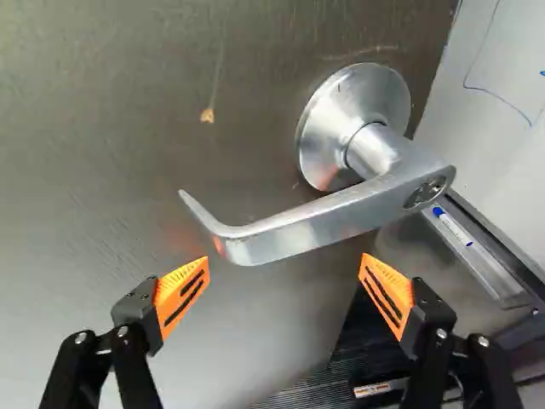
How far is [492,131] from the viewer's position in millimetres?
408

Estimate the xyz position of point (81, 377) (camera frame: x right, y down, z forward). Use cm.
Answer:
(-8.7, 7.2, 8.3)

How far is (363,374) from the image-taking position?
0.814 m

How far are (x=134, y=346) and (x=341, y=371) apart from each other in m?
0.991

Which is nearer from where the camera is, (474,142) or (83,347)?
(83,347)

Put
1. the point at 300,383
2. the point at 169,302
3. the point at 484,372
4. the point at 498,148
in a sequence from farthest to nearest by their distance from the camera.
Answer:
the point at 300,383 > the point at 498,148 > the point at 169,302 > the point at 484,372

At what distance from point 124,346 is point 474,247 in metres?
0.612

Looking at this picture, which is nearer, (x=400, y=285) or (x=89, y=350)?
(x=89, y=350)

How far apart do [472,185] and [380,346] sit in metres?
0.770

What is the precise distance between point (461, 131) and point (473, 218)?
0.209 m

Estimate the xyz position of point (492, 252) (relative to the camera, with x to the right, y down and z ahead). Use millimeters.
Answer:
(458, 85, 421)

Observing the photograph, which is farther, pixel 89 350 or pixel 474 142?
pixel 474 142

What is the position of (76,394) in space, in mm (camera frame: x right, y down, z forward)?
(-83, 73, 76)

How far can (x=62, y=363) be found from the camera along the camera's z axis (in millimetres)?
85

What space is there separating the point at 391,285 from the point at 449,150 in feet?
1.851

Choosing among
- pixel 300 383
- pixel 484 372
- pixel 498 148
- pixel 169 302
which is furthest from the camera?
pixel 300 383

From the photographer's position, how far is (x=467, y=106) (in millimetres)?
448

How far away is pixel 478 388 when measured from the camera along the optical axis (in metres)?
0.086

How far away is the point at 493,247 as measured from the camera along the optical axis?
1.391 ft

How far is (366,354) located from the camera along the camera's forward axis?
2.819 ft

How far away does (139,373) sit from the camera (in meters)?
0.083

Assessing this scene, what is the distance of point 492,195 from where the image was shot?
0.431 m

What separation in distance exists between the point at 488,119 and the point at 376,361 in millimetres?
928
